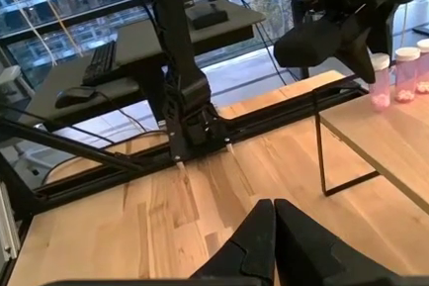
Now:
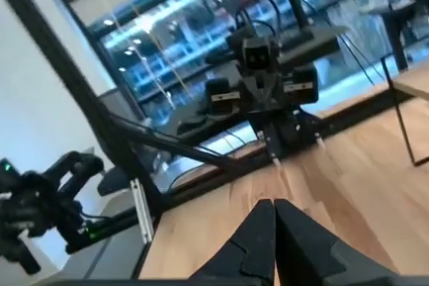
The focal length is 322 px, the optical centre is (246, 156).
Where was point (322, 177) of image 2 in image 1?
[231, 194]
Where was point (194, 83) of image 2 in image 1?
[80, 28]
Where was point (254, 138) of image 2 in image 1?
[155, 126]
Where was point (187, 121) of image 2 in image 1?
[69, 93]
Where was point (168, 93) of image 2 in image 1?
[44, 36]
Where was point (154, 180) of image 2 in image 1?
[21, 173]
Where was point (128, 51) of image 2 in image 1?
out of view
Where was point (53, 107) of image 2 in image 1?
out of view
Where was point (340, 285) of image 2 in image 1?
on the gripper
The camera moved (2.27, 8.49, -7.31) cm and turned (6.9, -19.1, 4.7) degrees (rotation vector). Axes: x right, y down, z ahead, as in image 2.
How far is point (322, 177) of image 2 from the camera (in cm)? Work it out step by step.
Match in image 1: (231, 194)
Lens distortion: small
Corrected for the turn = (231, 194) rotated by (-6.9, 19.1, -4.7) degrees = (347, 234)
Shift in y = 234 - 177 = 57 px
Pixels from centre = 234 - 156 = 78 px
Depth = (focal length * move down - pixels from centre * move ahead) / shift = (322 * 8.49 - 78 * (-7.31)) / 57 = (2733.78 - (-570.18)) / 57 = 3303.96 / 57 = 58.0 cm
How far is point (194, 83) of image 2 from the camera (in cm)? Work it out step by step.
Match in image 1: (80, 28)
Lens distortion: small
Corrected for the turn = (80, 28) rotated by (-6.9, 19.1, -4.7) degrees = (196, 90)
Shift in y = 90 - 83 = 7 px, too small to triangulate
Depth ≈ 368.2 cm
